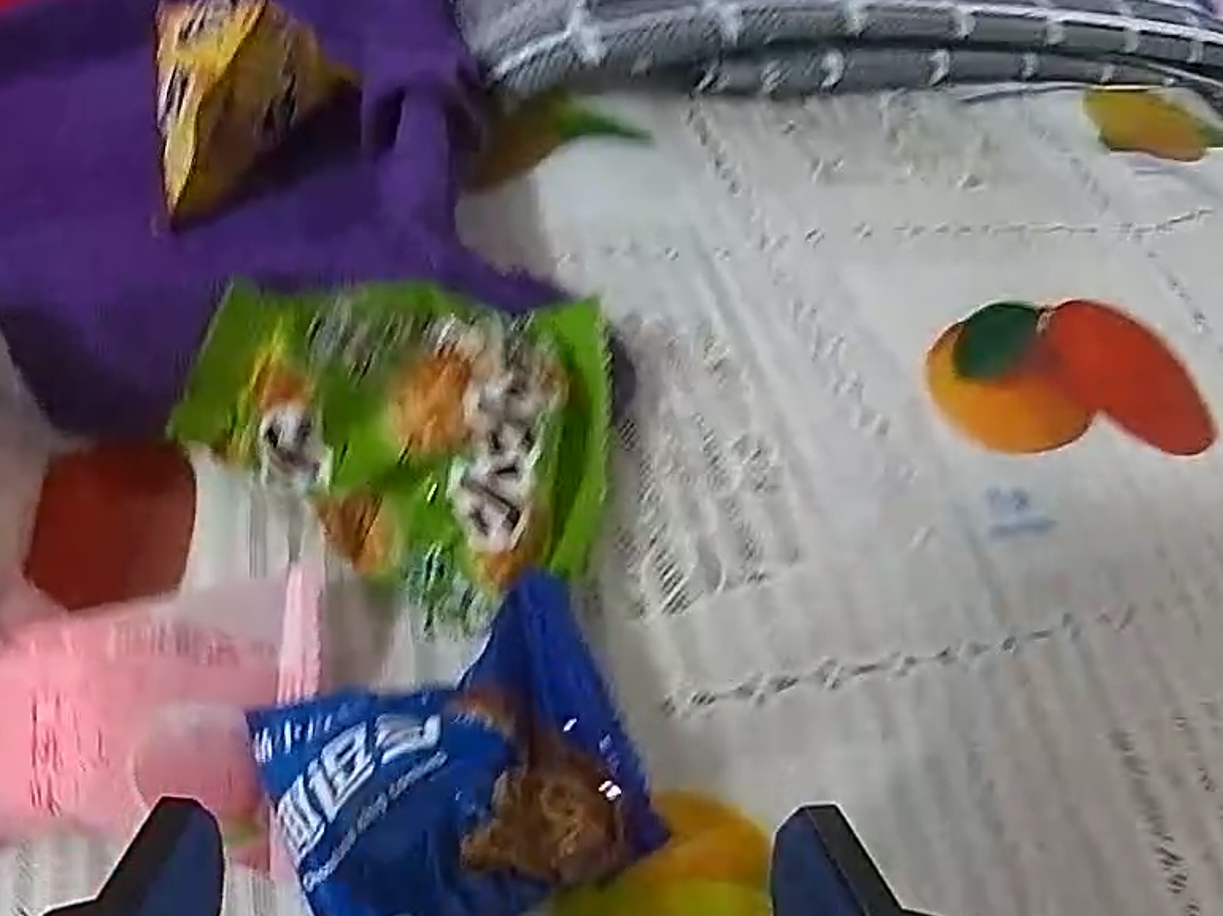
If the pink pack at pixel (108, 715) were pushed directly toward the centre of the photo, which way would it move in the image, left or right? Right
Would a robot be mistaken if it reported that the green speckled snack packet at pixel (443, 427) appears left of the pink pack in the camera image? Yes
Discarding the one that sits lower in the picture, which of the green speckled snack packet at pixel (443, 427) or the pink pack is kept? The green speckled snack packet
